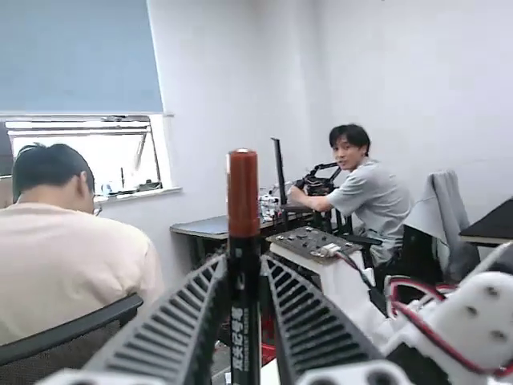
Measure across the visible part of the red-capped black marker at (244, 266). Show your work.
Physical span: about 1.1 cm
Edge pixels: (228, 267), (260, 266)
Span in pixels = sqrt((260 - 228)^2 + (267 - 266)^2) = 32 px
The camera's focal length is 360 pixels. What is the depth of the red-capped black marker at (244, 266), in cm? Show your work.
Distance from the camera = focal length * physical span / span in pixels = 360 * 1.1 / 32 = 12.4 cm
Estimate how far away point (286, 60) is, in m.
2.844
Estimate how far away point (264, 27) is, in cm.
291.0
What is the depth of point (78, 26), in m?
2.081
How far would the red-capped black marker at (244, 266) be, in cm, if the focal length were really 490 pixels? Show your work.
Distance from the camera = focal length * physical span / span in pixels = 490 * 1.1 / 32 = 16.8 cm
